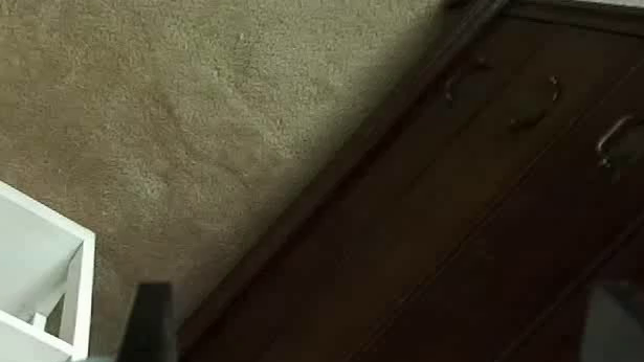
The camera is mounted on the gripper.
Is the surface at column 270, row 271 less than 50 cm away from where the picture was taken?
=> No.
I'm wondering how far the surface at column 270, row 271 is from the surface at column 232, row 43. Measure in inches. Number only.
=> 13.5
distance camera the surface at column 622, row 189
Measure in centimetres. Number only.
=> 69.6
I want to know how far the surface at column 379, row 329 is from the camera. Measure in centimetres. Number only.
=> 82.1
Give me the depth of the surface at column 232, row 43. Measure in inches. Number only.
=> 44.8
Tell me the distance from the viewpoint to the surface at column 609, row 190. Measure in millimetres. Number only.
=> 710
